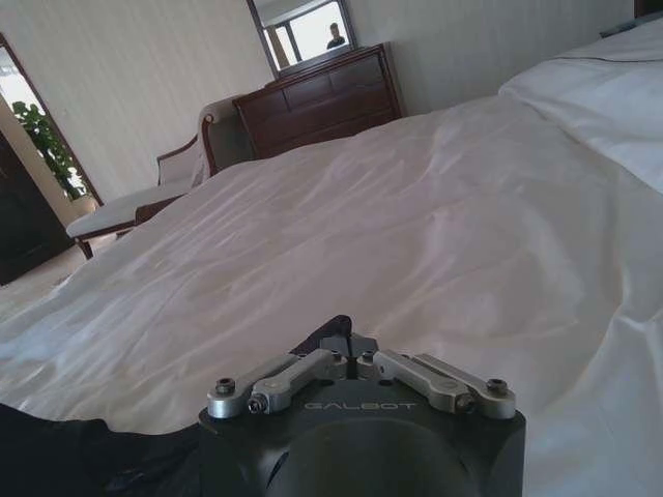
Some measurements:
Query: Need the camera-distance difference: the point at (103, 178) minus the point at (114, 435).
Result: 353 cm
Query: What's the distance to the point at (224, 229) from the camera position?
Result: 85 cm
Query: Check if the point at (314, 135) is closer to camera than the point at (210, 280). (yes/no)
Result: no
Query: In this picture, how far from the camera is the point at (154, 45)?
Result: 323 cm
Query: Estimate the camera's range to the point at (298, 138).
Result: 289 cm
